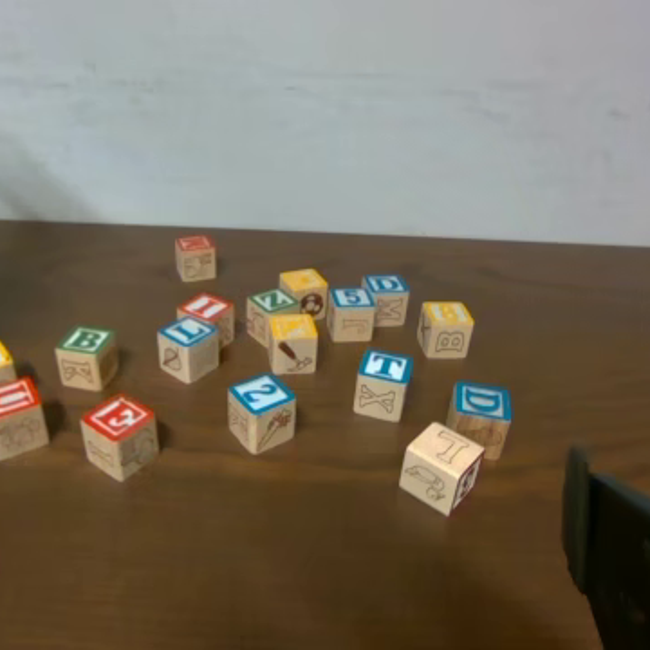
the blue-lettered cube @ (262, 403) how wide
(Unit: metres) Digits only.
0.041
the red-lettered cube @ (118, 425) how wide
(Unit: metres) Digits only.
0.044
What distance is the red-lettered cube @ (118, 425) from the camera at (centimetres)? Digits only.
31.4
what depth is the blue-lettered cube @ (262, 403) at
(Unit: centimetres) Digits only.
33.0
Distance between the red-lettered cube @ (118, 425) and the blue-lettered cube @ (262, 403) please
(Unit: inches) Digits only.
3.1
